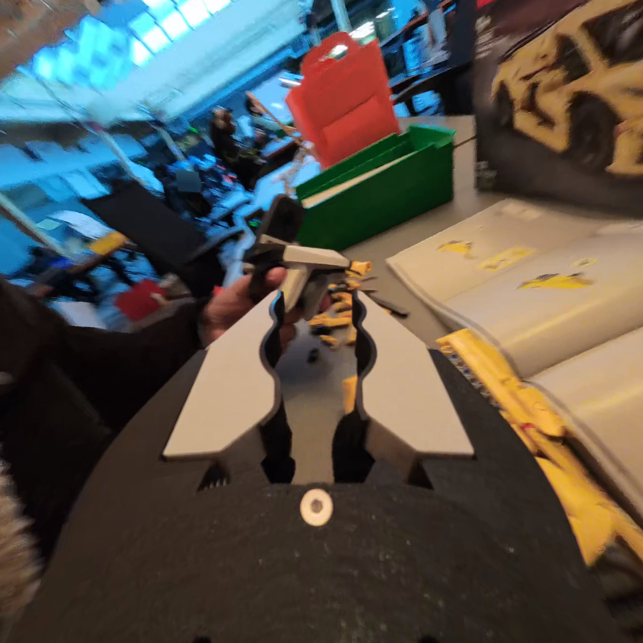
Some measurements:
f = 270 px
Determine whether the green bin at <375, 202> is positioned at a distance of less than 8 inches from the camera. No
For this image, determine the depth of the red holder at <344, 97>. 32.3 inches
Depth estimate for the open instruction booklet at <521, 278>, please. 10.3 inches
